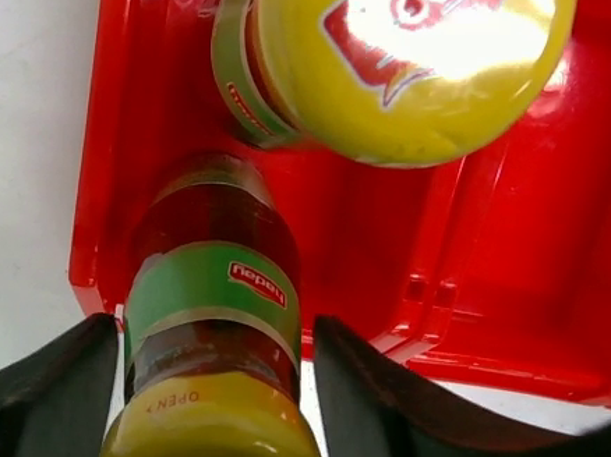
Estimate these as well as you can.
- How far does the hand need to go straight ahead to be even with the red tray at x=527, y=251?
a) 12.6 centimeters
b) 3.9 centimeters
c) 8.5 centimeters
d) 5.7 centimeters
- c)
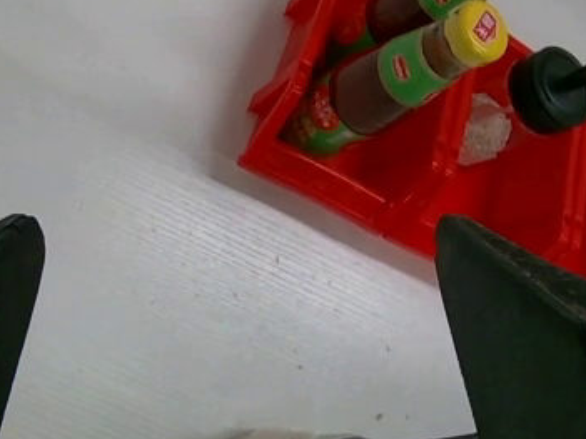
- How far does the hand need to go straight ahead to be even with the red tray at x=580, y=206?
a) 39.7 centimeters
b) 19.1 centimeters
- b)
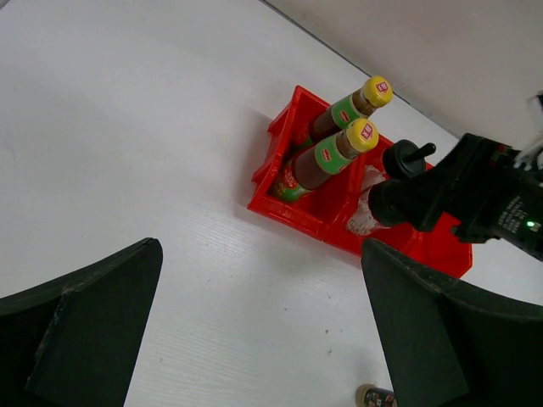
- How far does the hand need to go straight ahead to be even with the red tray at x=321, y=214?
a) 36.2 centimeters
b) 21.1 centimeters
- b)
